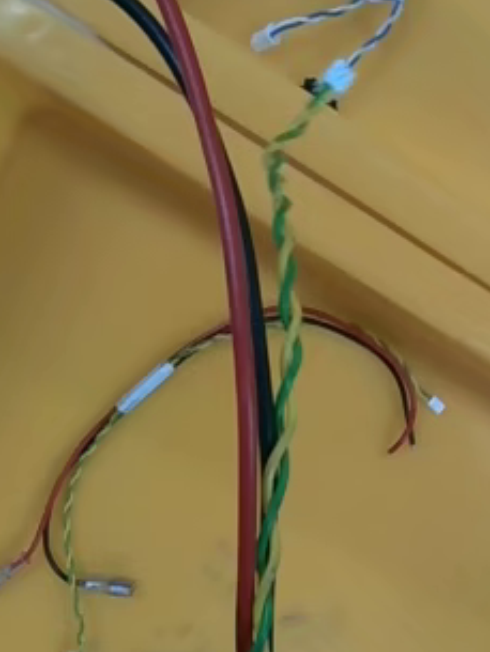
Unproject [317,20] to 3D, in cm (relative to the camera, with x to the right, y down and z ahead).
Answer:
(2.2, -9.3, 26.7)

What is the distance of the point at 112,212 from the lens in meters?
0.278

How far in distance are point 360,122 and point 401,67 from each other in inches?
0.82

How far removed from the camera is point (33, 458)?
28.8cm

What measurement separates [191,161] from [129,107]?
0.063 feet

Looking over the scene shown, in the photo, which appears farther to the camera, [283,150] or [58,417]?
[58,417]

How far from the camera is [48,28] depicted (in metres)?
0.206

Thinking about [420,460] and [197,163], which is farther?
[420,460]

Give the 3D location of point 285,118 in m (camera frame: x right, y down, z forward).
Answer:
(0.010, -0.050, 0.212)

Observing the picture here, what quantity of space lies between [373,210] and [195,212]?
0.259 feet

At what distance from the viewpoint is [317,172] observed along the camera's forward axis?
8.41 inches

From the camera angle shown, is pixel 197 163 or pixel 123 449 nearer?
pixel 197 163

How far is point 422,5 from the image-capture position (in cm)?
26.9

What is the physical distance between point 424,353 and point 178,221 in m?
0.093

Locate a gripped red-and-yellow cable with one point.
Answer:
(242, 477)

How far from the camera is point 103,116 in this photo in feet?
0.693

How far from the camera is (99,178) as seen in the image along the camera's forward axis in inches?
10.87

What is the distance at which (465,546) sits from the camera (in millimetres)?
296
